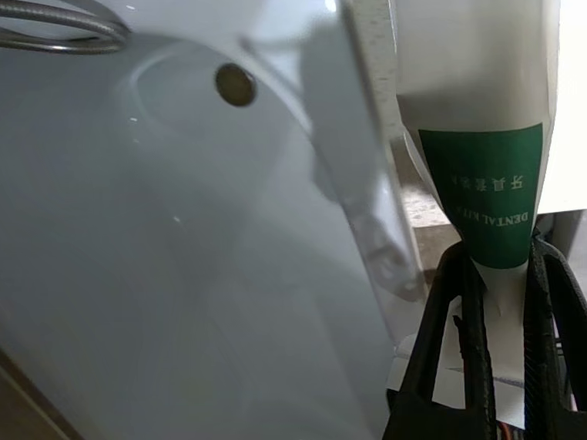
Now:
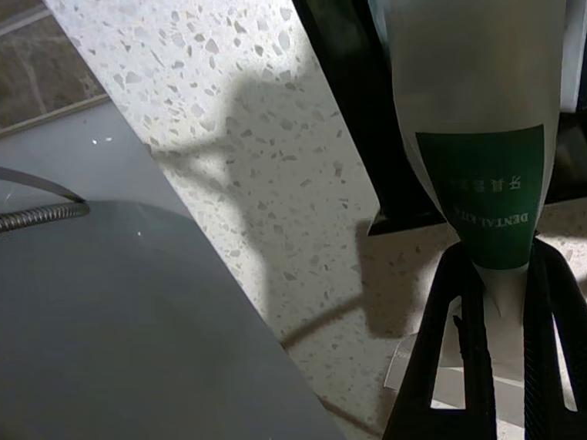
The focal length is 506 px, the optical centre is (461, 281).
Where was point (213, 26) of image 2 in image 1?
out of view
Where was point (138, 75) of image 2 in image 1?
out of view
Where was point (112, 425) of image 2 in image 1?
[90, 320]
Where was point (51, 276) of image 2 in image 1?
[49, 156]
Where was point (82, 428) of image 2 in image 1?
[61, 315]
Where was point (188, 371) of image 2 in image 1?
[170, 283]
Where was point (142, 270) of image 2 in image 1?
[138, 172]
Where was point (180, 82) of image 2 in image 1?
out of view
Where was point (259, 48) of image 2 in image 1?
out of view
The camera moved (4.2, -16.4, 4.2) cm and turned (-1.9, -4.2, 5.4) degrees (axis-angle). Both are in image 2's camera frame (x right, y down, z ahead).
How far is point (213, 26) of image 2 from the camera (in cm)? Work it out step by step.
Match in image 1: out of view, so can't triangulate
Depth by eye: about 15.8 cm
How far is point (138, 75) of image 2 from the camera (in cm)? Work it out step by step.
Match in image 1: out of view, so can't triangulate
Depth by eye: about 17.0 cm
